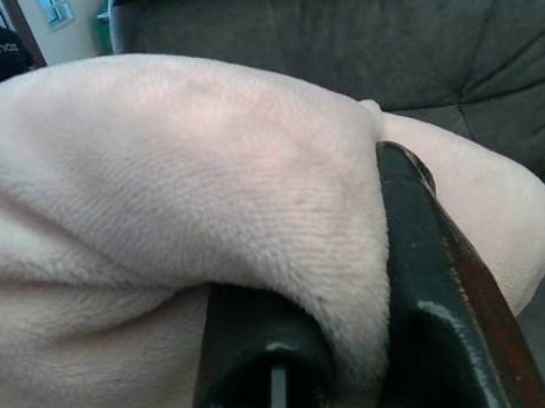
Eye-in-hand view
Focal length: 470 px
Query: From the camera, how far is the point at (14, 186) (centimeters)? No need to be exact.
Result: 6 centimeters
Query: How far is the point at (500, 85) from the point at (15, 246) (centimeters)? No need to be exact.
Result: 71 centimeters
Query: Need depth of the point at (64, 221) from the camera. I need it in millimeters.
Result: 61 millimeters
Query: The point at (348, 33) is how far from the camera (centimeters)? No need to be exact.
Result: 66 centimeters
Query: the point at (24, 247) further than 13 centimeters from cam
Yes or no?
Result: no
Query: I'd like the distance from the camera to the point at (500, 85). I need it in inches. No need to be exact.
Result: 26 inches
